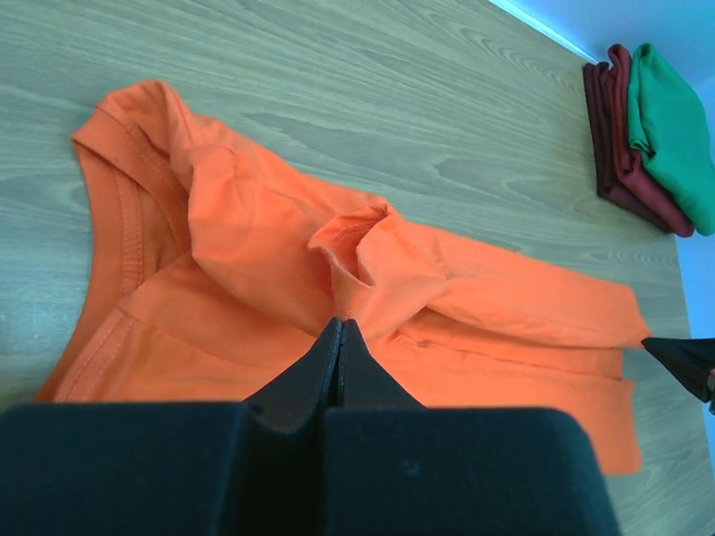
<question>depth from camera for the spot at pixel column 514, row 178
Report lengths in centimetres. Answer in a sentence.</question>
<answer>In this image, the depth of the spot at pixel column 514, row 178 is roughly 49.4 cm.</answer>
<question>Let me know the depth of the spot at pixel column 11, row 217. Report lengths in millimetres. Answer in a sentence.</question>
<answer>Seen from the camera, the spot at pixel column 11, row 217 lies at a depth of 233 mm.</answer>
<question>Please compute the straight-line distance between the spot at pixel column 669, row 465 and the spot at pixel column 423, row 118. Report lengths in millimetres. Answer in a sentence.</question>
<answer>The spot at pixel column 423, row 118 lies at a distance from the spot at pixel column 669, row 465 of about 579 mm.</answer>
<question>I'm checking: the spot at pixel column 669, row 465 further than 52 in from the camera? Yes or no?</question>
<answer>no</answer>
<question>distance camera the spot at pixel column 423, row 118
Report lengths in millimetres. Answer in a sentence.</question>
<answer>The camera is separated from the spot at pixel column 423, row 118 by 426 mm.</answer>
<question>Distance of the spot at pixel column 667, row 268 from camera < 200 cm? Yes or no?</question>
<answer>yes</answer>
